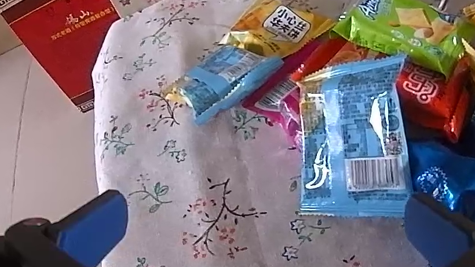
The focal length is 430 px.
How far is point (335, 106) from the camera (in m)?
0.23
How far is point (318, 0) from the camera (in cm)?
37.5
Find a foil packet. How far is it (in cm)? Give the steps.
Location: (354, 144)
Edges: (355, 62), (355, 216)
Apparent size = 216 - 62 = 154 px
Physical size ~ 8.6 cm
Distance from the camera = focal length * physical size / apparent size = 430 * 8.6 / 154 = 24.0 cm
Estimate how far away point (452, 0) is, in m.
0.33
